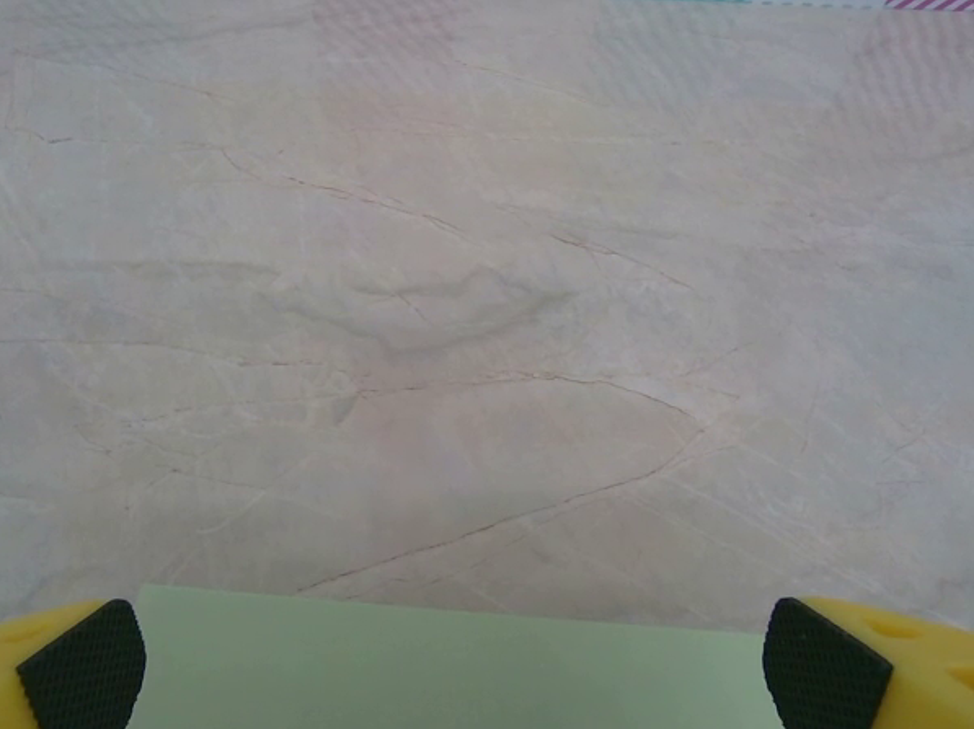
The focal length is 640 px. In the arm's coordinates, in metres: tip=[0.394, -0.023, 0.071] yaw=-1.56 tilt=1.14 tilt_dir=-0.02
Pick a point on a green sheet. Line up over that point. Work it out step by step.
Green sheet: at (268, 687)
Spot straight below the gripper: (434, 721)
Error right in the image ~ -0.036 m
Error up in the image ~ 0.006 m
Image right, in the arm's axes = (cos(yaw), sin(yaw)) = (cos(-1.56), sin(-1.56)) = (0.011, -1.000)
Image up, in the arm's axes = (-sin(yaw), cos(yaw)) = (1.000, 0.011)
Move = error right * image right + error up * image up = -0.036 * (0.011, -1.000) + 0.006 * (1.000, 0.011) = (0.006, 0.036) m
Target = tip + move = (0.394, -0.023) + (0.006, 0.036) = (0.400, 0.013) m
Length of the move = sqrt(0.006**2 + 0.036**2) = 0.036 m
Lined up before the move (within 0.02 m)? 0.036 >= 0.02, so no
